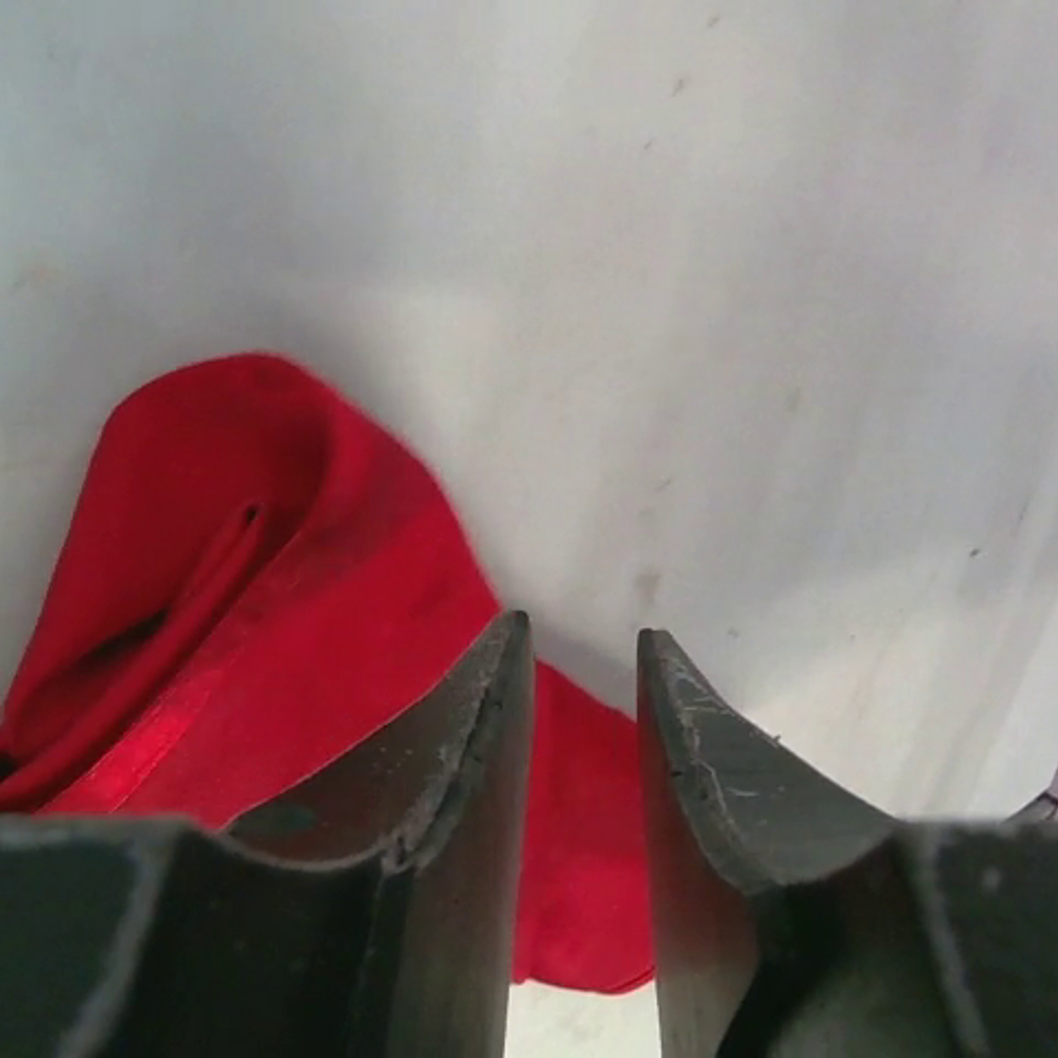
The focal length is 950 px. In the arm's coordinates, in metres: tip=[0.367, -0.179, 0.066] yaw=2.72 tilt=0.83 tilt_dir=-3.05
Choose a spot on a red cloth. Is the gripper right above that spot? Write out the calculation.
Red cloth: pixel (267, 605)
Going straight down, the gripper lands at: (394, 532)
Offset right in the image ≈ -0.027 m
Offset up in the image ≈ -0.003 m
Image right, in the arm's axes = (cos(yaw), sin(yaw)) = (cos(2.72), sin(2.72)) = (-0.912, 0.409)
Image up, in the arm's axes = (-sin(yaw), cos(yaw)) = (-0.409, -0.912)
Move = offset right × image right + offset up × image up = -0.027 × (-0.912, 0.409) + (-0.003) × (-0.409, -0.912) = (0.026, -0.008) m
New position = tip + move = (0.367, -0.179) + (0.026, -0.008) = (0.393, -0.187) m
Length of the move = √(0.026² + (-0.008)²) = 0.027 m
Lined up (within 0.02 m)? 0.027 ≥ 0.02, so no
